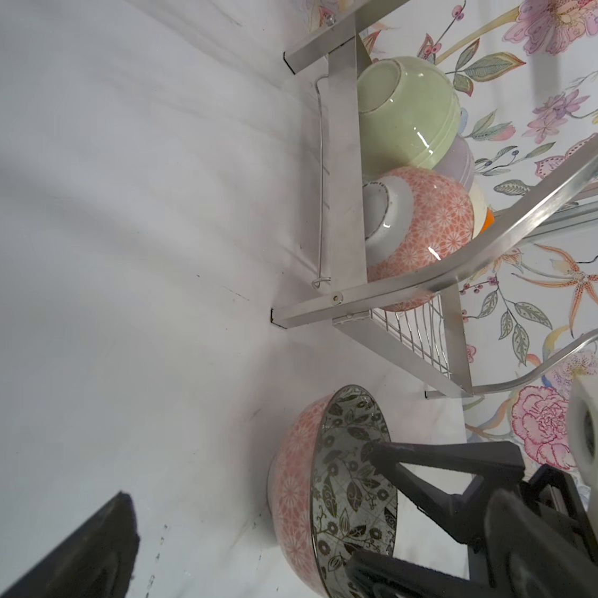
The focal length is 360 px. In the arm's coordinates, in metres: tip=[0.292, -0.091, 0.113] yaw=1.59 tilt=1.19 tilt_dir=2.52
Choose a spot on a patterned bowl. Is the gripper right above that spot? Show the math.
Patterned bowl: at (422, 191)
Where the gripper would land: (95, 498)
Gap right in the picture ≈ 0.133 m
Gap up in the picture ≈ 0.181 m
Picture right, in the arm's axes = (cos(yaw), sin(yaw)) = (cos(1.59), sin(1.59)) = (-0.019, 1.000)
Picture up, in the arm's axes = (-sin(yaw), cos(yaw)) = (-1.000, -0.019)
Move = gap right * picture right + gap up * picture up = 0.133 * (-0.019, 1.000) + 0.181 * (-1.000, -0.019) = (-0.184, 0.130) m
Target = tip + move = (0.292, -0.091) + (-0.184, 0.130) = (0.108, 0.039) m
Distance to move = sqrt((-0.184)^2 + 0.130^2) = 0.225 m
Lined up (within 0.02 m)? 0.225 >= 0.02, so no
